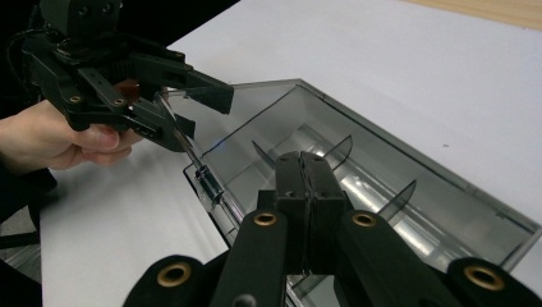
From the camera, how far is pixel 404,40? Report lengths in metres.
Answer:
0.309m
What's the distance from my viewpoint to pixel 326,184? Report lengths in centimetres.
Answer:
8.2cm
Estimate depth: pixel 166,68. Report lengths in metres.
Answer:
0.217m
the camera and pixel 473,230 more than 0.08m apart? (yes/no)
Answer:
yes
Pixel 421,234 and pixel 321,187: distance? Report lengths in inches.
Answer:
5.5in
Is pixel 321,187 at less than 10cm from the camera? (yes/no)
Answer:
yes
